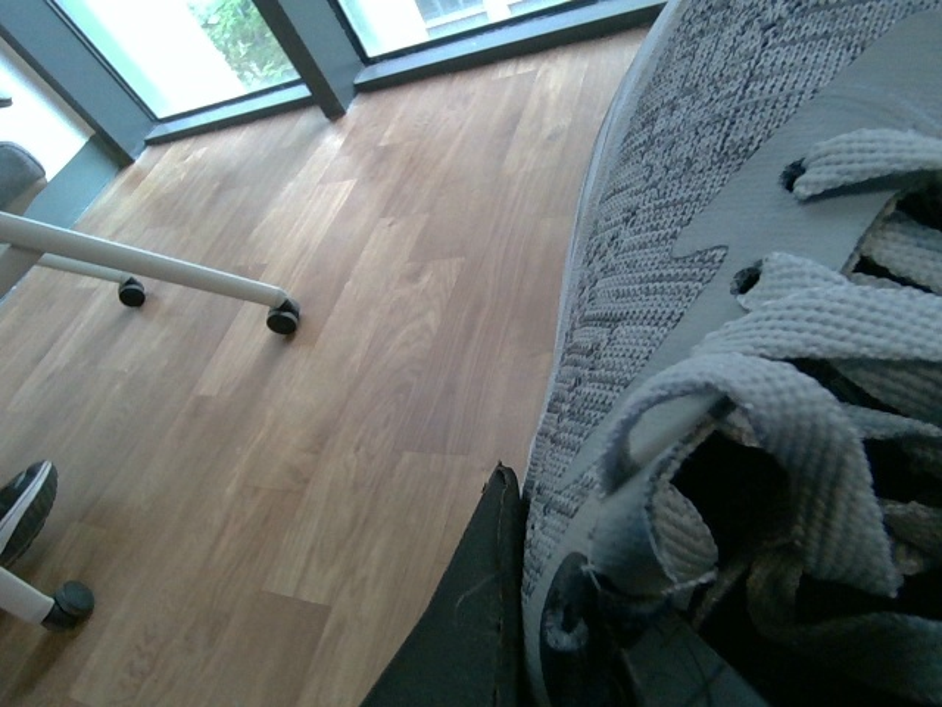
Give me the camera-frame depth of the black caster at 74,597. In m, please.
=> 0.802 metres
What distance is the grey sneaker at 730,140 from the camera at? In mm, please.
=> 83 millimetres
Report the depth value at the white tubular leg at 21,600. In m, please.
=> 0.750 metres
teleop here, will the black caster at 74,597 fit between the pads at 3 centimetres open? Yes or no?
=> No
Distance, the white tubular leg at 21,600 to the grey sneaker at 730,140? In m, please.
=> 0.969 metres
